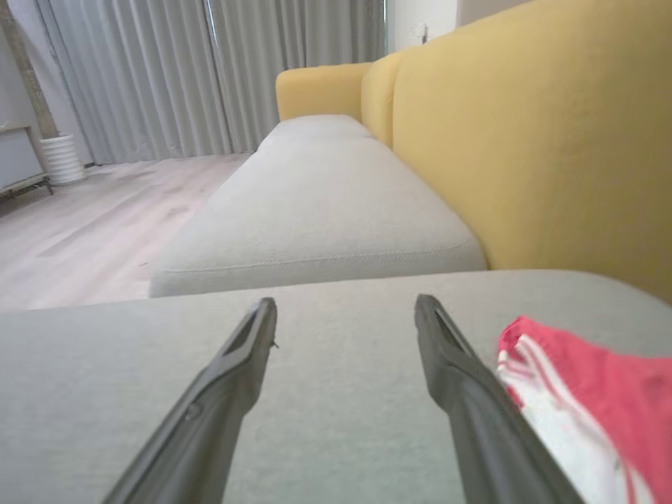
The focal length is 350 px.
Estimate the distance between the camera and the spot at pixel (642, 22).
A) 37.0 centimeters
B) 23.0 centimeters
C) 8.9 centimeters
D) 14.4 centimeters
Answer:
A
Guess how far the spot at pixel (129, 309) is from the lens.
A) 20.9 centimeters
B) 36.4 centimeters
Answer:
B
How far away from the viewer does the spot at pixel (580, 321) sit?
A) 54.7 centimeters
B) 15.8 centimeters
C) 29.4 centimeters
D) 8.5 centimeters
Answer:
C
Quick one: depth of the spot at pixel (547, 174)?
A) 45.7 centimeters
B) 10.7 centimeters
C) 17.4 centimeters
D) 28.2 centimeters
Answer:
A
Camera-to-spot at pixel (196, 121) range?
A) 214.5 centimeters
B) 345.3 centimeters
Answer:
B
